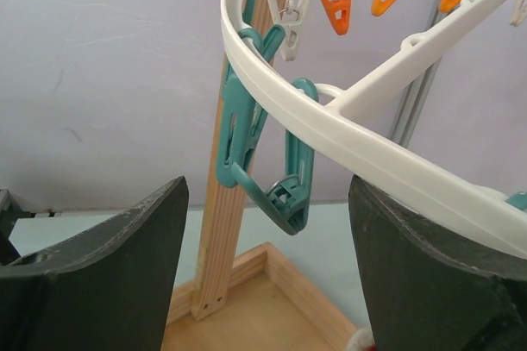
Where is the teal plastic clothespin at (x=244, y=114) left-right relative to the gripper fingers, and how far? Left 1 centimeter.
Distance from the jaw tips to the teal plastic clothespin at (x=244, y=114) along the approach axis? 2 centimeters.
Is the teal clip at (x=282, y=202) less than 2.3 centimeters from the gripper's fingertips? Yes.
